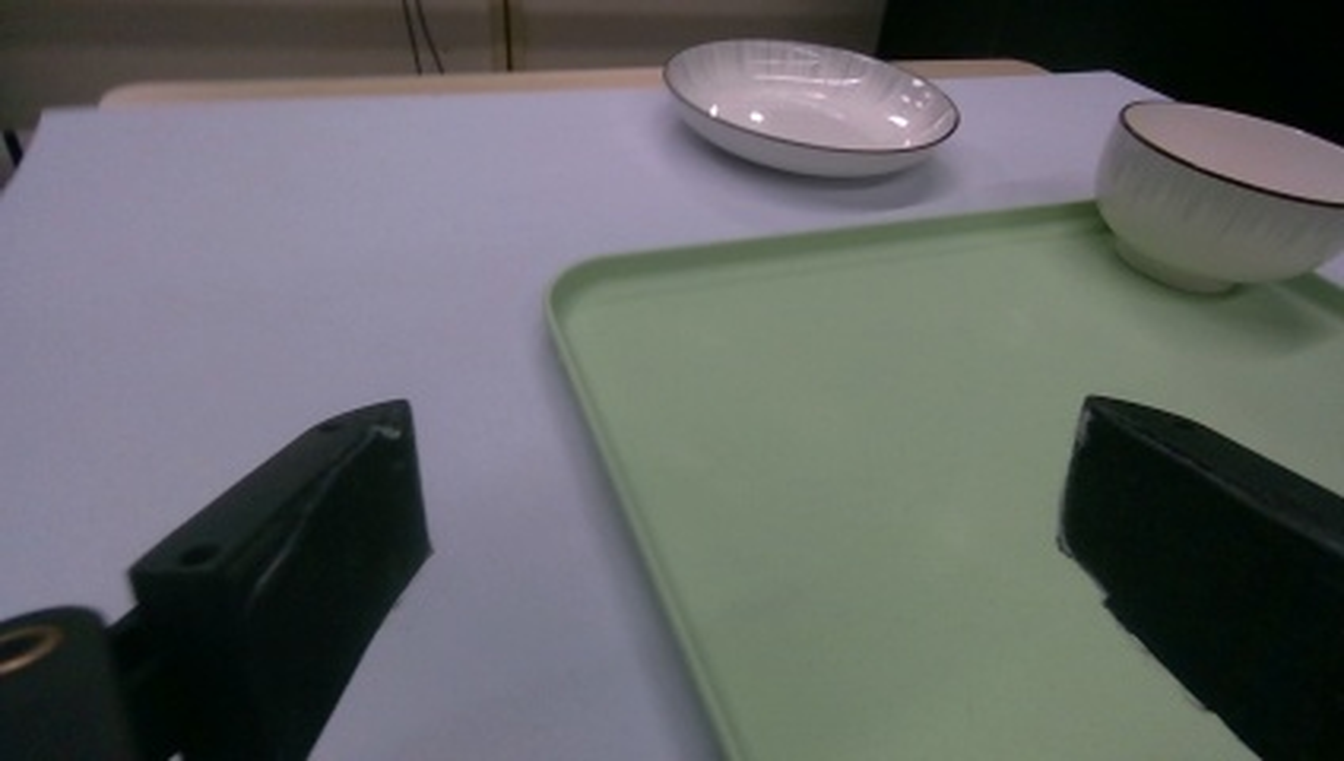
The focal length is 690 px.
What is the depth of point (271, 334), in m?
0.254
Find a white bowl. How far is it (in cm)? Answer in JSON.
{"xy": [803, 106], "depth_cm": 46.6}
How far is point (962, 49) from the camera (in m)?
1.277
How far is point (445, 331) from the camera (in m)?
0.264
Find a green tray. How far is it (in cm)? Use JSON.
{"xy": [832, 378], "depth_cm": 26.3}
